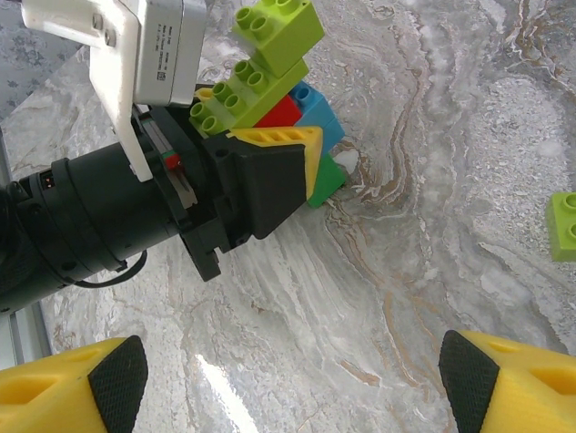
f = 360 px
Q1. Out of pixel 199,19 and pixel 161,376, which is closer in?
A1. The closer one is pixel 199,19.

Q2. If you stretched a string from pixel 21,145 straight to pixel 459,221, how long would it be?
A2. Around 57.4cm, point to point.

Q3. depth of pixel 21,145 relative to pixel 484,172, how much more
A3. About 27.9cm further away.

Q4. Depth-wise, pixel 459,221 or pixel 179,105: which comes first?
A4. Pretty sure it's pixel 179,105.

Q5. Please estimate how far pixel 77,77 lies from pixel 199,19.
A5. They're about 50.2cm apart.

Q6. please estimate depth for pixel 77,77
A6. It's about 52.9cm away.

Q7. Give me the direct distance from pixel 484,172 to pixel 161,376.
A7. About 26.0cm apart.

